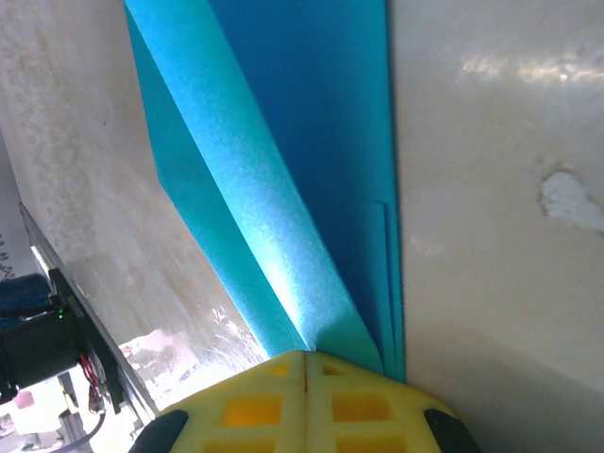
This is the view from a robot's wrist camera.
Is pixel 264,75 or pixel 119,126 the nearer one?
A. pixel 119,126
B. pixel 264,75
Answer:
B. pixel 264,75
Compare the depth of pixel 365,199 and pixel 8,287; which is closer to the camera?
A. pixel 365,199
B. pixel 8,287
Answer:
A. pixel 365,199
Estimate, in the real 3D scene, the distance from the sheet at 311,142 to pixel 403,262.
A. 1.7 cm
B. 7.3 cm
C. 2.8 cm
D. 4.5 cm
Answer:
C. 2.8 cm
